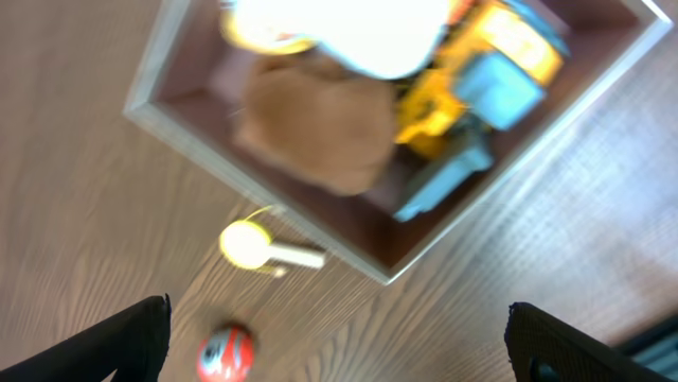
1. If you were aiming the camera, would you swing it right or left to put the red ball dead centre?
left
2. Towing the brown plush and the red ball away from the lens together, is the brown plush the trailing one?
yes
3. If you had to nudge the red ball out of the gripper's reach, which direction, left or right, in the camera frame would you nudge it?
left
